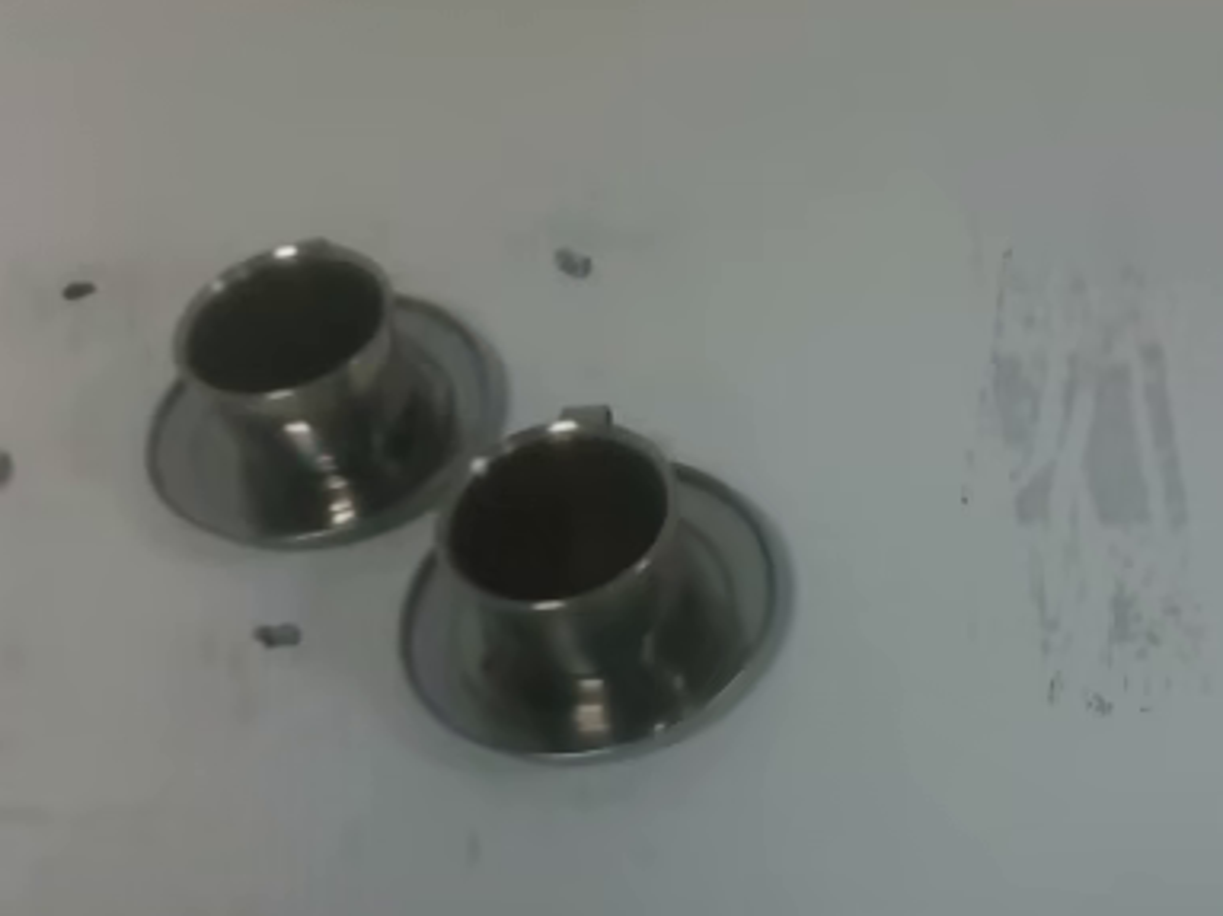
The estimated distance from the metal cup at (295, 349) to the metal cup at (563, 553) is 114 millimetres.
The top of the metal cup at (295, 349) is 43 millimetres above the work surface.
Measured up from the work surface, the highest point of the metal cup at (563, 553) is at 47 millimetres.
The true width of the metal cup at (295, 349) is 48 millimetres.
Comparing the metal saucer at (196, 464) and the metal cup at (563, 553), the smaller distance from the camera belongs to the metal cup.
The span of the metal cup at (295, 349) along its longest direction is 75 millimetres.
